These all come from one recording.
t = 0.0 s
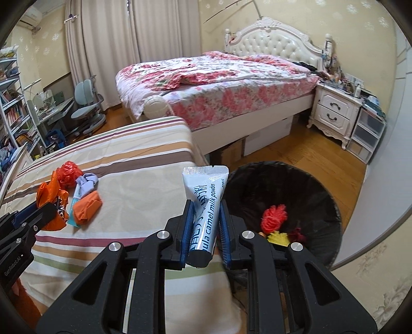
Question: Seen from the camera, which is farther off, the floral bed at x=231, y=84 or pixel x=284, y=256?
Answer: The floral bed at x=231, y=84.

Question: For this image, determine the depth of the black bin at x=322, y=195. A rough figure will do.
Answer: 27 centimetres.

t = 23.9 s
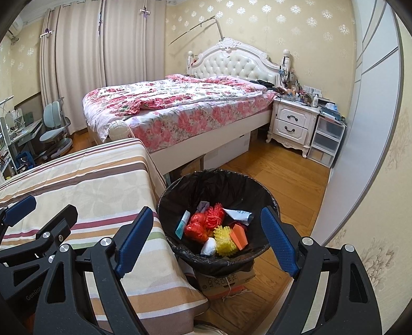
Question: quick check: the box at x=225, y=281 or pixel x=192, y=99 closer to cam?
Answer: The box at x=225, y=281.

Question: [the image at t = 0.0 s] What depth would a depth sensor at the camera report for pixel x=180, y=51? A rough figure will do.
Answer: 239 centimetres.

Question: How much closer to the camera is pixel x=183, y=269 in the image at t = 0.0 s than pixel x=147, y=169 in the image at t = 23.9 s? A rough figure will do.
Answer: 22 centimetres.

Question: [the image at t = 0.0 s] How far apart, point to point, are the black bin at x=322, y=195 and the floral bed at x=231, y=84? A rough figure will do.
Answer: 66 centimetres.

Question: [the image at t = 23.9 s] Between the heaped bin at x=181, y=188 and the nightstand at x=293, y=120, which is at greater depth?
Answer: The nightstand.

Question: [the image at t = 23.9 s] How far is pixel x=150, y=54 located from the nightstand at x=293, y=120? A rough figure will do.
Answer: 280 centimetres.

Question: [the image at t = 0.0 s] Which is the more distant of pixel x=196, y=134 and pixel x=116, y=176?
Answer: Pixel x=196, y=134.

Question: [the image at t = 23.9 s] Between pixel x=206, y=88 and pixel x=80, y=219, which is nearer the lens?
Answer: Pixel x=80, y=219.

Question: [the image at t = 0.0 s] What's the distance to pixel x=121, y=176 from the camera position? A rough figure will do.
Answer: 24 centimetres.

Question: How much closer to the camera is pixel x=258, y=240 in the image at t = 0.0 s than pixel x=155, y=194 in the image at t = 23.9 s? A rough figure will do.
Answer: 37 centimetres.

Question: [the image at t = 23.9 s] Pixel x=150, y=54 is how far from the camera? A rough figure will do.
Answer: 244 centimetres.

